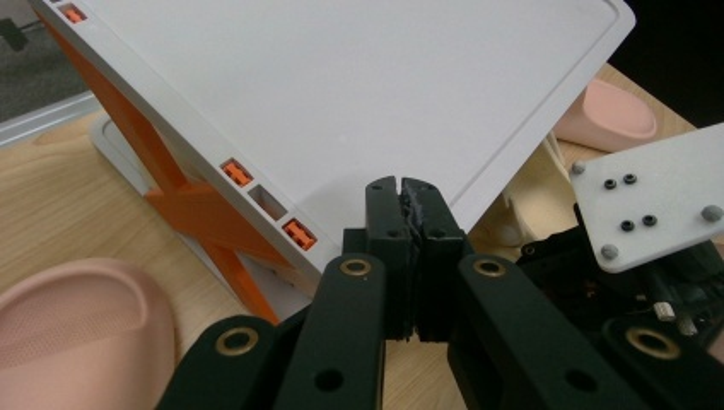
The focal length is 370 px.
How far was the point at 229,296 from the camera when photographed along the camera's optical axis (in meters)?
0.256

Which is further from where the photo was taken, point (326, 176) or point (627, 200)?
point (627, 200)

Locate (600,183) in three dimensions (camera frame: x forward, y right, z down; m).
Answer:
(0.155, 0.100, -0.009)

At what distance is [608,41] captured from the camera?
7.69 inches

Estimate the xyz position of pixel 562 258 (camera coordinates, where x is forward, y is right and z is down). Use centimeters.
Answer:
(19.9, 10.8, 2.9)

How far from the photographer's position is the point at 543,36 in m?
0.186

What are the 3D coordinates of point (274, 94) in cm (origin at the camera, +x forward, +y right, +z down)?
(13.0, -3.1, -3.9)

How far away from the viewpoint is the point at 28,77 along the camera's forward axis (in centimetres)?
106.8

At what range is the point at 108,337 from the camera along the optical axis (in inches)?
7.72

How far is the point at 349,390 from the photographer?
0.151 feet

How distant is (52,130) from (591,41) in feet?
1.241

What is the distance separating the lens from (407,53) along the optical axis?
15.6 cm

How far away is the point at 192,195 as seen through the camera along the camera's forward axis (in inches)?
6.20

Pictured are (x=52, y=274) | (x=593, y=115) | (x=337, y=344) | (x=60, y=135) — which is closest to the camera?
(x=337, y=344)

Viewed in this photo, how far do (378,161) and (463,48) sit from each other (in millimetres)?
79

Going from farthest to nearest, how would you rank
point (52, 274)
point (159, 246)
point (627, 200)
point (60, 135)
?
point (60, 135), point (159, 246), point (52, 274), point (627, 200)

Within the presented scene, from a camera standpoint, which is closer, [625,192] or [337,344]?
[337,344]

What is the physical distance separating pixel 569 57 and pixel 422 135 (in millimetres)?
104

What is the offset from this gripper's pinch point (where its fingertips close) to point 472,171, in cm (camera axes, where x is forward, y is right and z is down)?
(2.3, 3.0, -1.4)

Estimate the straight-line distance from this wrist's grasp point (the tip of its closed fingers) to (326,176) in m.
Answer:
0.025

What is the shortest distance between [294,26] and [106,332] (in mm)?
186

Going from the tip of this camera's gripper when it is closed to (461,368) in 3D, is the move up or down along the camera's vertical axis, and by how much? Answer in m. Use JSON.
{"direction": "down", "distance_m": 0.031}

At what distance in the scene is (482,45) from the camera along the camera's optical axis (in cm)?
17.1

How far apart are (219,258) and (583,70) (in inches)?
8.24

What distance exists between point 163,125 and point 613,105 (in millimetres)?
452

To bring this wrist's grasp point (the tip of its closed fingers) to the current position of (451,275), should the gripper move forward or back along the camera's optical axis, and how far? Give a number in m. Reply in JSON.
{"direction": "back", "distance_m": 0.031}
